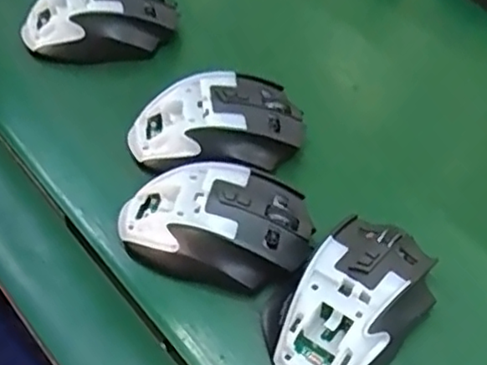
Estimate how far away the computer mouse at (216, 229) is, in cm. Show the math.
Opposite edges: (125, 203), (312, 247)
Physical span ≈ 11.6 cm
Span in pixels = √((312 - 125)² + (247 - 203)²) = 192 px
Focal length ≈ 640 px
Distance = focal length · physical span / span in pixels = 640 · 11.6 / 192 = 38.7 cm
